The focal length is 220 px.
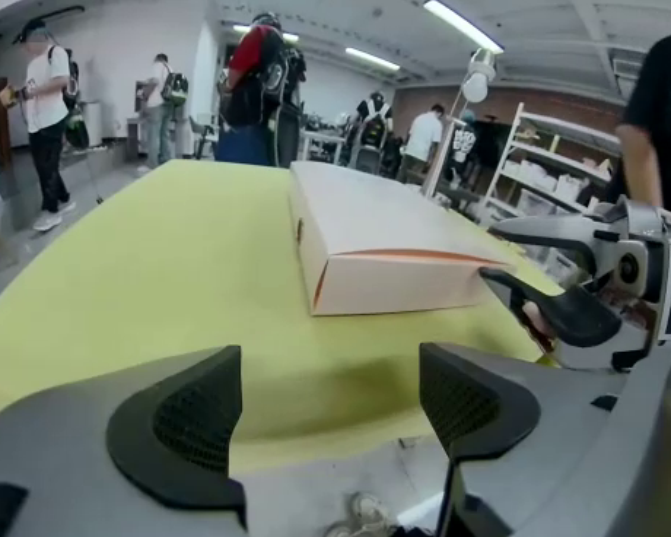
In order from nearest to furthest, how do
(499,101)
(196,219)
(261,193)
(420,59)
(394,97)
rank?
(196,219) → (261,193) → (499,101) → (420,59) → (394,97)

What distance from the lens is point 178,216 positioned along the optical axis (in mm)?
260

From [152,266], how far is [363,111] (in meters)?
2.925

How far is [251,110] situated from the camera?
1.013 m

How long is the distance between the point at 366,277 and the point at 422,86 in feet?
21.180

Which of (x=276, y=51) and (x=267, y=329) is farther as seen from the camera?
(x=276, y=51)

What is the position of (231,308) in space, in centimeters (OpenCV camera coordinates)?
(-8.5, 3.4, 17.2)

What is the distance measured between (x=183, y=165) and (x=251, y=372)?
0.545m

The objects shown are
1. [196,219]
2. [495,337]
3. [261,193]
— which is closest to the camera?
[495,337]

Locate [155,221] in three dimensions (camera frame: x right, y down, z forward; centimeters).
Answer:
(-23.7, -5.6, 23.8)

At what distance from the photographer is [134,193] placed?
0.924 feet

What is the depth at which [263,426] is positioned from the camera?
0.112 metres

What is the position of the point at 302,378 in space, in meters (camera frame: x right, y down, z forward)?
(-0.021, 0.074, 0.141)

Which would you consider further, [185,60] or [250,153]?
[185,60]

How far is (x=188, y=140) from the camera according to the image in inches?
117.92

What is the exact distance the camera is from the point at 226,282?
194mm

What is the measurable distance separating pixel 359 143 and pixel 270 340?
2799 mm

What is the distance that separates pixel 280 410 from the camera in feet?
0.397

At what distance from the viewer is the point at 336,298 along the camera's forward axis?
0.581ft

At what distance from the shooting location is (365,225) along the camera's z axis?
0.643 ft

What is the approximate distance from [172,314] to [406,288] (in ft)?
0.630

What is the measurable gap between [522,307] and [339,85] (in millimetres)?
6472
